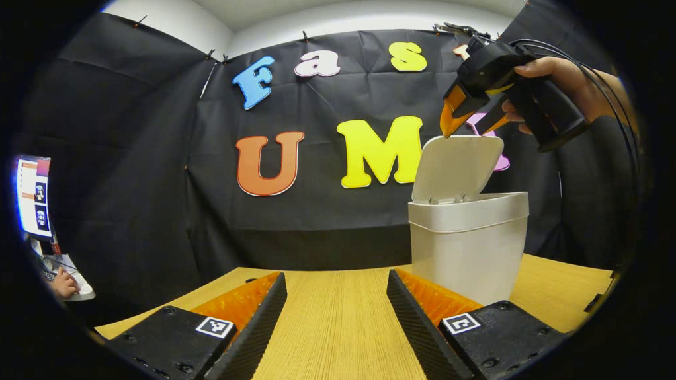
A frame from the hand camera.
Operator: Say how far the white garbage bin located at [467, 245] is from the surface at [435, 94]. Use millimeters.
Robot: 780
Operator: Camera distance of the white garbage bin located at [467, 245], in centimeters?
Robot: 24.6
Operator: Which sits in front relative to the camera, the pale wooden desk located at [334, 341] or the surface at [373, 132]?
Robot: pale wooden desk located at [334, 341]
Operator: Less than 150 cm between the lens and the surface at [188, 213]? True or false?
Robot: True.
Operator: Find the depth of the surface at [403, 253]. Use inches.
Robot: 25.9
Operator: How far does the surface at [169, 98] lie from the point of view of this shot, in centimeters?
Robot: 61.0
